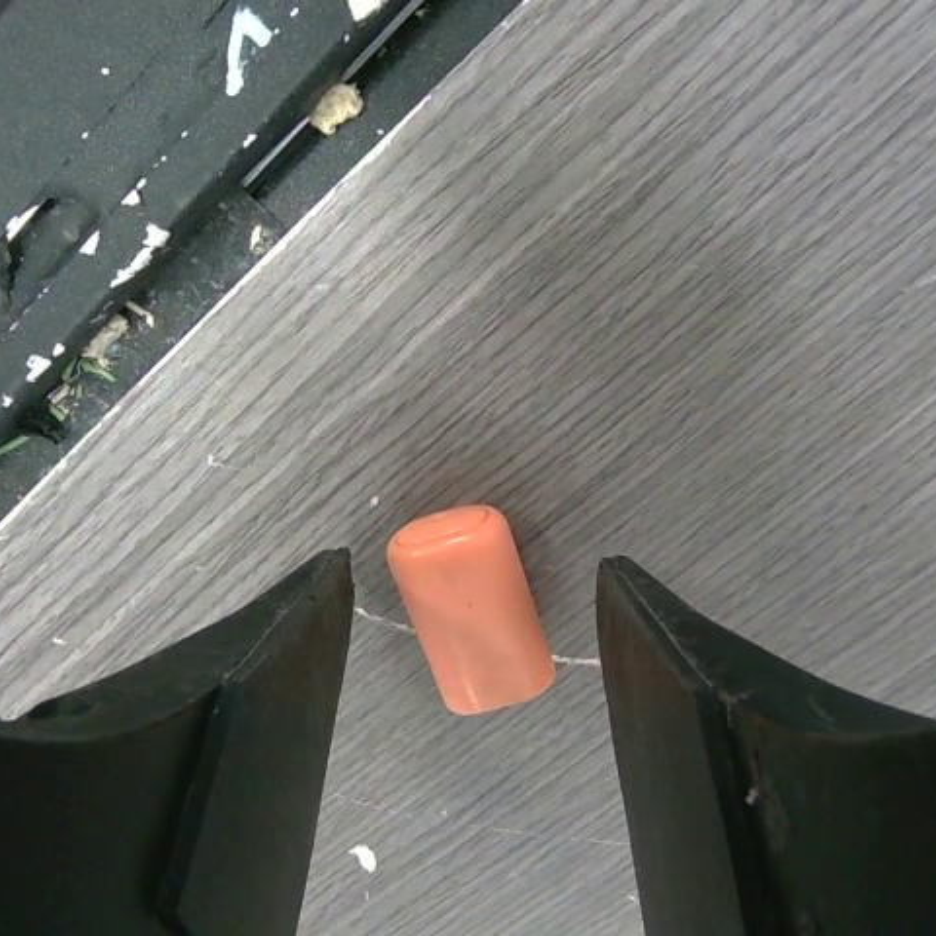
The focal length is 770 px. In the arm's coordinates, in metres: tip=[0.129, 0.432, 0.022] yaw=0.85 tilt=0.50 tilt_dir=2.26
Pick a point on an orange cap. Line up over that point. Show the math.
Orange cap: at (470, 615)
Going straight down, the gripper lands at: (471, 568)
Gap right in the picture ~ -0.001 m
Gap up in the picture ~ -0.005 m
Picture right, in the arm's axes = (cos(yaw), sin(yaw)) = (cos(0.85), sin(0.85)) = (0.660, 0.751)
Picture up, in the arm's axes = (-sin(yaw), cos(yaw)) = (-0.751, 0.660)
Move = gap right * picture right + gap up * picture up = -0.001 * (0.660, 0.751) + (-0.005) * (-0.751, 0.660) = (0.003, -0.004) m
New position = tip + move = (0.129, 0.432) + (0.003, -0.004) = (0.132, 0.428) m
Distance to move = sqrt(0.003**2 + (-0.004)**2) = 0.005 m
Lined up before moving (within 0.02 m)? 0.005 < 0.02, so yes
